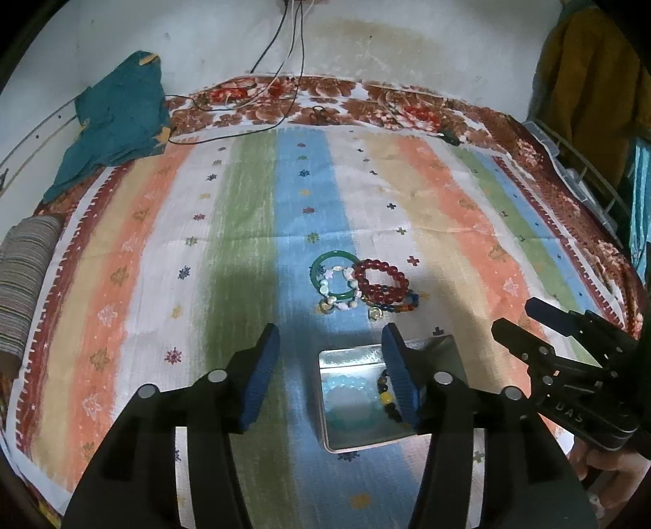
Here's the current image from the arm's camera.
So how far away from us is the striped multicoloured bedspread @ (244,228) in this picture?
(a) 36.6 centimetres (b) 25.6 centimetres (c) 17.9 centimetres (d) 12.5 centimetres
a
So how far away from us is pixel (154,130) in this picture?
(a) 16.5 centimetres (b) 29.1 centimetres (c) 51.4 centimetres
c
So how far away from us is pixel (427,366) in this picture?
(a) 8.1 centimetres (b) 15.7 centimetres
a
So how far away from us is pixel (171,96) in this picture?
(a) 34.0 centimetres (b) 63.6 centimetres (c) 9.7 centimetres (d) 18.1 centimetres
b
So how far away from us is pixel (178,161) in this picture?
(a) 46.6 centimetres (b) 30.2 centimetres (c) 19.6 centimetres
a
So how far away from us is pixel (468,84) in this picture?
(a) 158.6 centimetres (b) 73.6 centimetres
b
